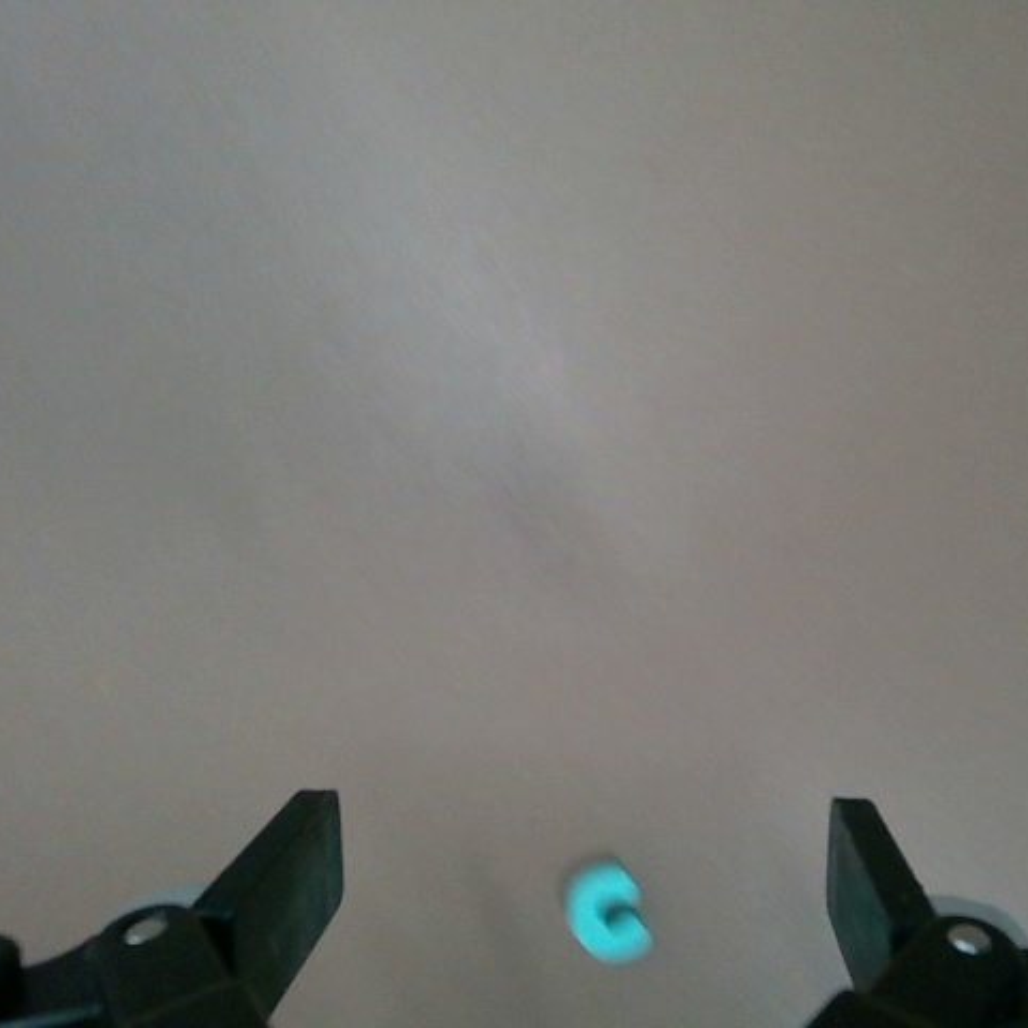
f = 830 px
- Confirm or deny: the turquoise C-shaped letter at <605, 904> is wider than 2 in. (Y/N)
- N
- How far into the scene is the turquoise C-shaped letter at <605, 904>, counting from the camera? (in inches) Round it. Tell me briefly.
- The turquoise C-shaped letter at <605, 904> has a depth from the camera of 10 in.
